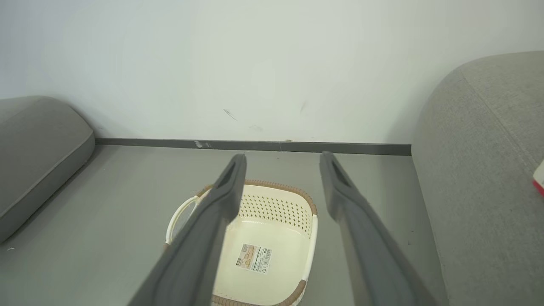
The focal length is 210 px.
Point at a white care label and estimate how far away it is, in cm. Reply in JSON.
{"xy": [253, 257], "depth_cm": 49.5}
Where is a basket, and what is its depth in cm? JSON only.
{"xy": [270, 234], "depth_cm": 52.7}
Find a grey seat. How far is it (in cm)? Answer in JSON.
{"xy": [46, 134], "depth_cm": 74.2}
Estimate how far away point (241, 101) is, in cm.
63.0
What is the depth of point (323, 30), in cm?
43.4
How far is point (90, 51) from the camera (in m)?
0.637
